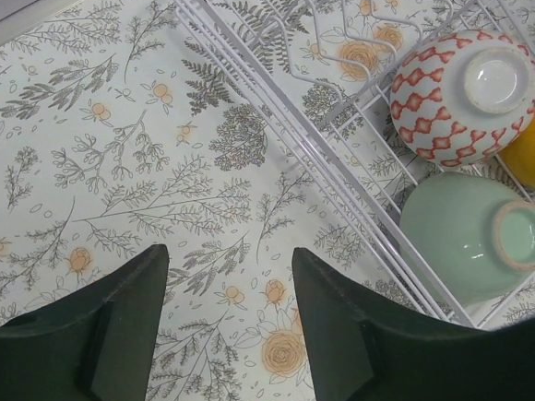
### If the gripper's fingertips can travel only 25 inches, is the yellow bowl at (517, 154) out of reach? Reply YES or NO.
NO

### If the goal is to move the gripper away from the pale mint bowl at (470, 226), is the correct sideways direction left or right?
left

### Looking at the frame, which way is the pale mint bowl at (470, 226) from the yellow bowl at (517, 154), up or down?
down

